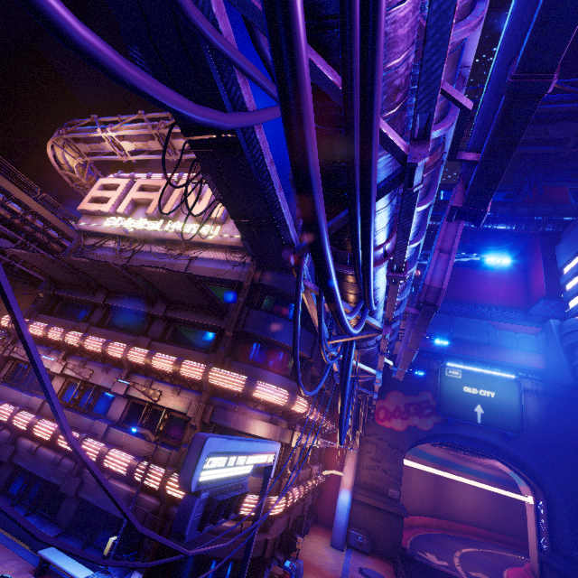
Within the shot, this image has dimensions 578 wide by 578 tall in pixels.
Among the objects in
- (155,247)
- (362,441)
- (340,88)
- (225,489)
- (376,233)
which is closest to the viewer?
(340,88)

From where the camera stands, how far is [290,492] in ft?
52.4

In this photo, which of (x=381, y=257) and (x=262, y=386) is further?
(x=262, y=386)

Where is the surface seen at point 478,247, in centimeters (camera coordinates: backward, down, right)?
(-4566, -649, 2989)

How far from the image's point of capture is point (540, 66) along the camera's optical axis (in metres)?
2.11

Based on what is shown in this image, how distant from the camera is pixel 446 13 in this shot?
6.99 ft

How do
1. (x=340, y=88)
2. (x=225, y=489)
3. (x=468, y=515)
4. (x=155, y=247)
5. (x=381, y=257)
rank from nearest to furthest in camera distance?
(x=340, y=88) < (x=381, y=257) < (x=225, y=489) < (x=155, y=247) < (x=468, y=515)

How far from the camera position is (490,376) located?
3047 cm

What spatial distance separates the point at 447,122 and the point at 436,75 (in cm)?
359

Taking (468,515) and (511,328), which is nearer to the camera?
(511,328)

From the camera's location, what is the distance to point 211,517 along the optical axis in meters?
5.79

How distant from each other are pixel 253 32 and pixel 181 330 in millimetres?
16899

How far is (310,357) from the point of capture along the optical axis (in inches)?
677

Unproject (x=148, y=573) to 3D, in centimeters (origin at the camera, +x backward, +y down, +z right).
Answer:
(-1182, 1165, -574)

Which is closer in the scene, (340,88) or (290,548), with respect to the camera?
(340,88)

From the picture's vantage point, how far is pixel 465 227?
46.7 metres

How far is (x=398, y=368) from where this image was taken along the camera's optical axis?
9969mm

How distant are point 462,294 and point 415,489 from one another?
3199cm

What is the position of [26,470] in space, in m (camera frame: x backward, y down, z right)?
(-15.37, 9.68, -13.95)

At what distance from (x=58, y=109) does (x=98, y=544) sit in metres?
94.6

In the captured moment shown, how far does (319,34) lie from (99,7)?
270 feet

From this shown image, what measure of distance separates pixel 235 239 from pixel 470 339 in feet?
104

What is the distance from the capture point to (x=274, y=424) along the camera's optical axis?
14.9 meters
